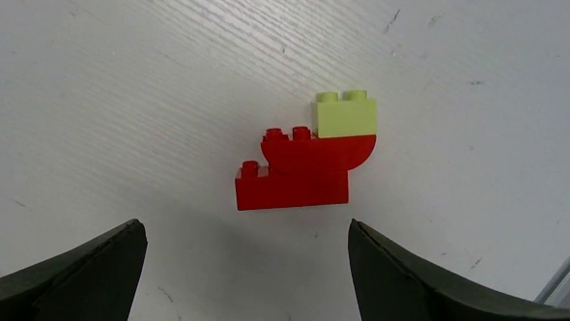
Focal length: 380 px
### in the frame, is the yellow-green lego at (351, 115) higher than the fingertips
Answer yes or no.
Yes.

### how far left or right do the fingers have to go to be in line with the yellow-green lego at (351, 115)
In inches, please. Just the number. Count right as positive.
2.1

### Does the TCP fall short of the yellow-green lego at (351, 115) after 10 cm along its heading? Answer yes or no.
No.

